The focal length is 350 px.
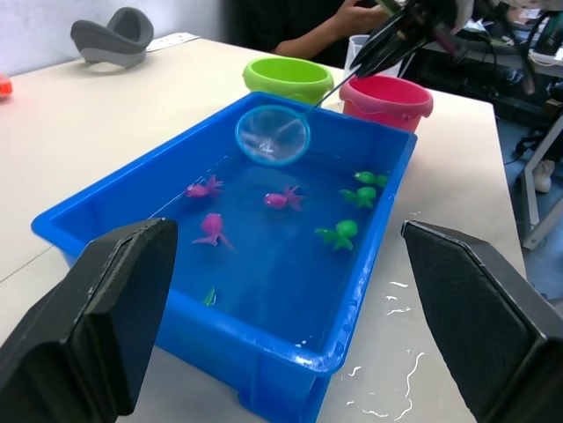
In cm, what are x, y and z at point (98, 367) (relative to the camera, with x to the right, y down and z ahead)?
(-3.2, 2.8, 6.1)

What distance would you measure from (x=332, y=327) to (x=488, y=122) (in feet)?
1.942

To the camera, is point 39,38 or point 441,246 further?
point 39,38

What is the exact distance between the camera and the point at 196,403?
20.2cm

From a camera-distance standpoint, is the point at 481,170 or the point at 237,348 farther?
the point at 481,170

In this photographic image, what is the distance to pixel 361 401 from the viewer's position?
0.217 metres

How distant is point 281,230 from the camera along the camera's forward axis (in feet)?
1.022

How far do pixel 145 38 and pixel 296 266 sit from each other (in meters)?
0.610

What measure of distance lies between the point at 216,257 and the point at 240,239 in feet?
0.096

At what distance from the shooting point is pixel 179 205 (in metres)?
0.323

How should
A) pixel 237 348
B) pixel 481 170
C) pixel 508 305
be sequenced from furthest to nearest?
pixel 481 170 → pixel 237 348 → pixel 508 305

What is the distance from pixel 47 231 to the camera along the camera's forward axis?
0.213m

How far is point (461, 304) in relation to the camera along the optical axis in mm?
71

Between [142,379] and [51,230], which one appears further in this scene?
[51,230]

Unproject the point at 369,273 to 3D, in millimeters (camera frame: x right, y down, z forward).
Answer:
(55, 38, 210)

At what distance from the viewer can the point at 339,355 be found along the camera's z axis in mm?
159

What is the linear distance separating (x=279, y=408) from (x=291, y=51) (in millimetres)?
930

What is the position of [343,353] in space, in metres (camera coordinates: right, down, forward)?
(0.030, 0.067, 0.161)

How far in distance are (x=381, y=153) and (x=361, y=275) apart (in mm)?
228

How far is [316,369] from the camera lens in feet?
0.505

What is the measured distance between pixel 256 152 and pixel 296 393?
9.71 inches

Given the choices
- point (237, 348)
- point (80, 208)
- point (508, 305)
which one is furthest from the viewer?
point (80, 208)

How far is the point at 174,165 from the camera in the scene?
0.313 m
